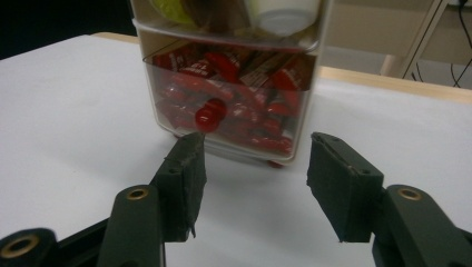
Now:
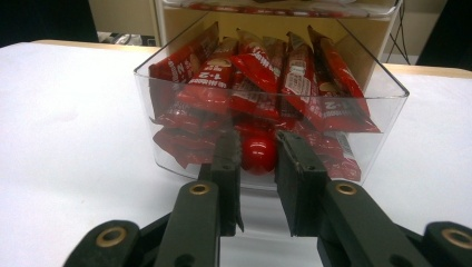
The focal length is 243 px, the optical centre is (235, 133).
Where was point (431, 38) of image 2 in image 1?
out of view
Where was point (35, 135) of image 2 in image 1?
[63, 115]
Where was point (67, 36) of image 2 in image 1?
hidden
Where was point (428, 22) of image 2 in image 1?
out of view
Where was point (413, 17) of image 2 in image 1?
out of view
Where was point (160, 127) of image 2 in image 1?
moved
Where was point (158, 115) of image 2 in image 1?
moved
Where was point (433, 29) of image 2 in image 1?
out of view
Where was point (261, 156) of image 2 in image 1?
moved
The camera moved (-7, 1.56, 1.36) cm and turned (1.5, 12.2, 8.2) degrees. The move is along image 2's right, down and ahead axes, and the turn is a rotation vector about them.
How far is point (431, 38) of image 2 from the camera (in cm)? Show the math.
Same point in image 1: out of view, so can't triangulate
Depth ≈ 114.6 cm
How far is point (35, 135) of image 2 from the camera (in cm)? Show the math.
Same point in image 1: (63, 115)
Lens distortion: small
Corrected for the turn = (63, 115) rotated by (-1.5, -12.2, -8.2) degrees = (-30, 152)
Shift in x = -30 - 35 = -65 px
Pixels from centre = -30 - 235 = -265 px
Depth = (focal length * move right - pixels from centre * move ahead) / shift = (243 * (-7) - (-265) * 1.36) / (-65) = (-1701 - (-360.4)) / (-65) = -1340.6 / (-65) = 20.6 cm
